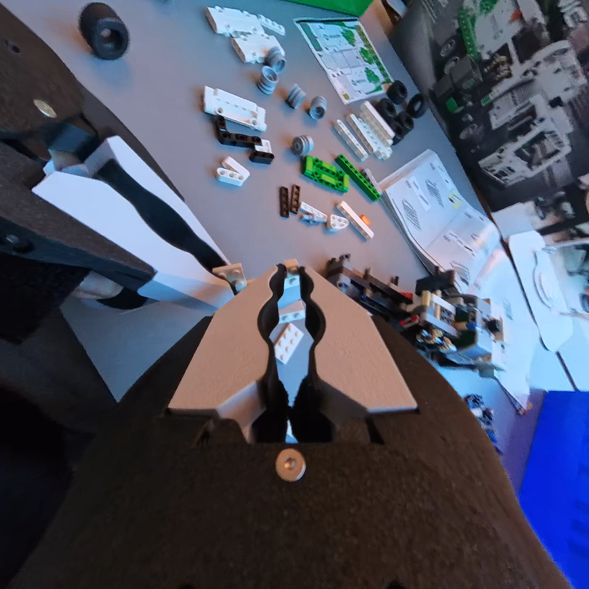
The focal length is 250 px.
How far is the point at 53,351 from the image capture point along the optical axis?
14.8 centimetres

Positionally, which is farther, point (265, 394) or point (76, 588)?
point (265, 394)

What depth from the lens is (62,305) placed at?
0.15 meters

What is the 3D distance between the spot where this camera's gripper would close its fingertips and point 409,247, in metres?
0.23

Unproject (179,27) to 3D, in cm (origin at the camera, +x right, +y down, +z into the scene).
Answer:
(-10.7, -24.8, 22.9)

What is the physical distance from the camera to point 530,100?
350mm

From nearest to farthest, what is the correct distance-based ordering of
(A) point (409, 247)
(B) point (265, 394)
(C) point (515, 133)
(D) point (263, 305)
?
(B) point (265, 394) → (D) point (263, 305) → (A) point (409, 247) → (C) point (515, 133)

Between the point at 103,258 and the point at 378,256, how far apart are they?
26.9cm

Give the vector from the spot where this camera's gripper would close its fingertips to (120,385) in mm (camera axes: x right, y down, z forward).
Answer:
(-109, 73, 4)

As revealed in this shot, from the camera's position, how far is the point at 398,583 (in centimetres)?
3.7

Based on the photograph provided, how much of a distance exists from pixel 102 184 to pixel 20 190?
0.092 feet

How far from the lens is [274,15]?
29.2 centimetres

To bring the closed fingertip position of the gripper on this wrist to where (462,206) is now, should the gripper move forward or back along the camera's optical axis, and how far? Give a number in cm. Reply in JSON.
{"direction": "forward", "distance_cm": 24.3}

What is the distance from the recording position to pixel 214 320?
93mm

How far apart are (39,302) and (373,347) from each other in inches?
4.58

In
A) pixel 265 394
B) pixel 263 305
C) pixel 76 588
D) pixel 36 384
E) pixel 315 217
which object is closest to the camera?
pixel 76 588

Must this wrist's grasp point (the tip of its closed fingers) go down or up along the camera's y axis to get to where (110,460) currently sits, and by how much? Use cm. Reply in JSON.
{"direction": "down", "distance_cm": 5.1}

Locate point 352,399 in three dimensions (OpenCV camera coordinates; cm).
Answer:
(1.5, 2.8, 6.6)

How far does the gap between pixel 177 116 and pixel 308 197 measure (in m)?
0.14

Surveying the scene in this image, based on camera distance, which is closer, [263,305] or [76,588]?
[76,588]

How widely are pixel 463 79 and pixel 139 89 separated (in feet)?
1.49

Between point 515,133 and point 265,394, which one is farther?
point 515,133

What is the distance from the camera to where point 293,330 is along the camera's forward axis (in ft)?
0.71

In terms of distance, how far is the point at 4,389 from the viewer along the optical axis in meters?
0.14

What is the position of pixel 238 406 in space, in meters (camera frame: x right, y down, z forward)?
(-0.015, 0.030, 0.066)

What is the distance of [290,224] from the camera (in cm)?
24.3

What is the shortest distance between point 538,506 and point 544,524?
20 mm
